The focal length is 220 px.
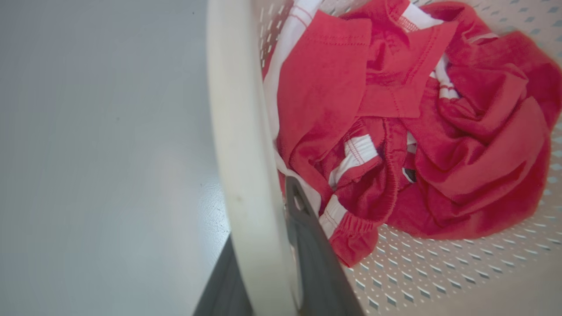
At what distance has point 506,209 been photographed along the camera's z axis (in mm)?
186

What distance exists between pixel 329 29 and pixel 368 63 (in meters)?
0.041

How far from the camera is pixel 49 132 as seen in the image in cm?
18.0

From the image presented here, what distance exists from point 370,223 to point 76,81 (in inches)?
10.77

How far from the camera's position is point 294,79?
0.149 meters

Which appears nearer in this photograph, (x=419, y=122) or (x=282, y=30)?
(x=282, y=30)

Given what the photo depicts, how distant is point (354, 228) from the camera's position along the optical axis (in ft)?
0.589

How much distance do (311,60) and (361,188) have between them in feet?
0.369

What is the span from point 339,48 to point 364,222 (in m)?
0.134

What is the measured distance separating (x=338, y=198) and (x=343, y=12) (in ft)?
0.476

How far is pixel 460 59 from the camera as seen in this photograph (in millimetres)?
188

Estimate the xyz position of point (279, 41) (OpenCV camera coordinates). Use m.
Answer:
(0.000, -0.082, 0.141)

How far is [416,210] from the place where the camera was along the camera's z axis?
0.216 m

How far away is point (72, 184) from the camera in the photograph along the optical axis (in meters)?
0.188

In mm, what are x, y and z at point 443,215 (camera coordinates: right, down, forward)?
(149, 44, 196)

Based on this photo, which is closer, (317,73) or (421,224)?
(317,73)

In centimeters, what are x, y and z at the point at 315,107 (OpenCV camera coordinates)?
(2.5, -4.3, 15.5)

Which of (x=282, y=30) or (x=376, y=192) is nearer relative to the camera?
(x=282, y=30)

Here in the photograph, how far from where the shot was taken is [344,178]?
0.185 metres

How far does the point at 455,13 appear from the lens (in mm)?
177
